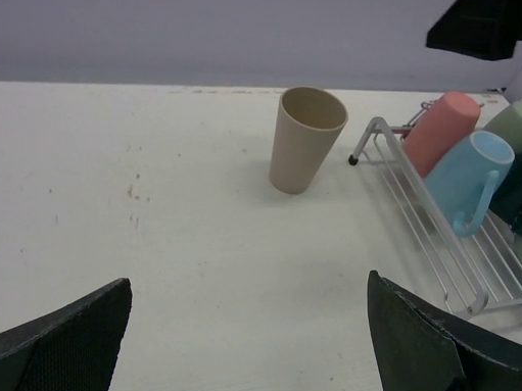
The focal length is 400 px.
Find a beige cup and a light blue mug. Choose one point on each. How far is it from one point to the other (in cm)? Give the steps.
Beige cup: pixel (296, 163), depth: about 51.5 cm
Light blue mug: pixel (462, 183), depth: about 48.5 cm
Offset in the image plane: about 20.3 cm
Depth offset = 51.5 - 48.5 = 3.0 cm
Straight-line distance = sqrt(offset in the image plane^2 + depth offset^2) = sqrt(20.3^2 + 3.0^2) = 20.5 cm
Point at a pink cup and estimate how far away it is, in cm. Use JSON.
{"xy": [448, 121], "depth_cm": 51.5}
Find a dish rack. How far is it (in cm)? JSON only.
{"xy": [482, 257], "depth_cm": 57.2}
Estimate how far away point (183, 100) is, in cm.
64.3
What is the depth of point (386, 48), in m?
0.751
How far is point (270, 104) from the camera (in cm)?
68.3
